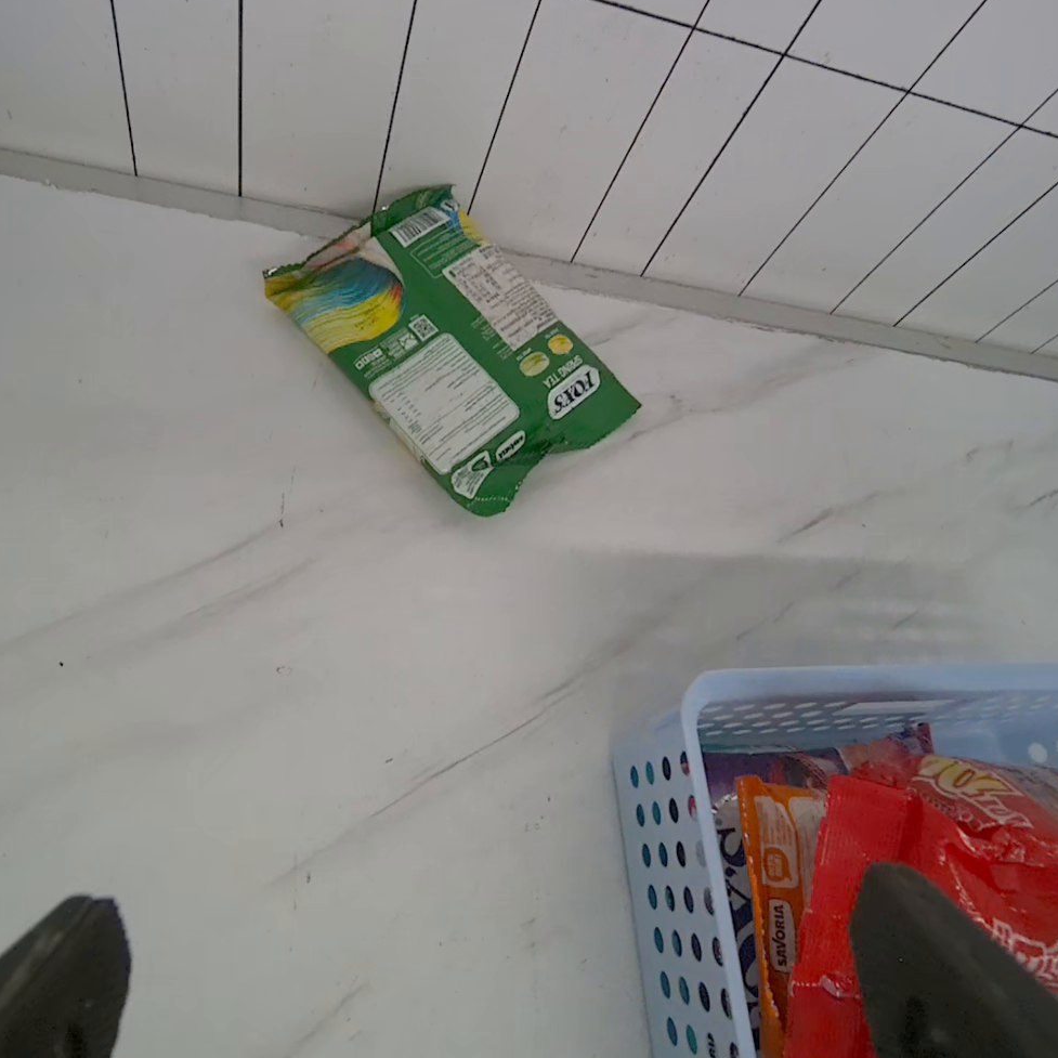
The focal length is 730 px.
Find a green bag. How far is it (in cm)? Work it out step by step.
Location: (422, 311)
Endpoints: (348, 231), (545, 455)
Span in pixels = √((545 - 348)² + (455 - 231)²) = 298 px
Actual span ≈ 15.9 cm
Depth = focal length · actual span / span in pixels = 730 · 15.9 / 298 = 38.9 cm
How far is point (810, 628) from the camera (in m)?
0.403
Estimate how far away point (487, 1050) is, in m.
0.285
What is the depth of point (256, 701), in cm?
31.0
